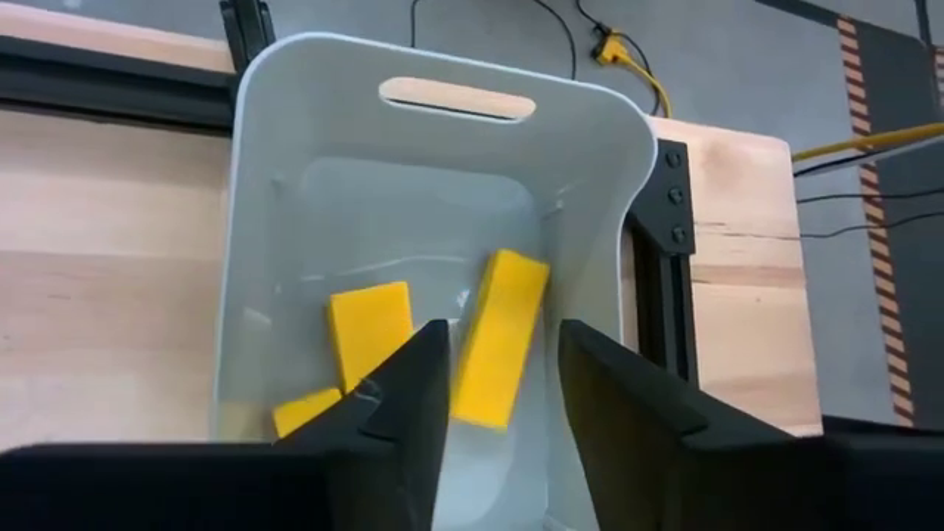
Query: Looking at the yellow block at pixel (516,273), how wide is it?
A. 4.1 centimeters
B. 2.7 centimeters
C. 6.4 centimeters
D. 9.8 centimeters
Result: B.
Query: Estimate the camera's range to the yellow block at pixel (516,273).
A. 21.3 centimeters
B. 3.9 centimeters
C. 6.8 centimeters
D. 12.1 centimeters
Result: A.
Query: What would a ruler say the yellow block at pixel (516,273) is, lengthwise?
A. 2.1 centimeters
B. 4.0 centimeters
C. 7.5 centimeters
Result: C.
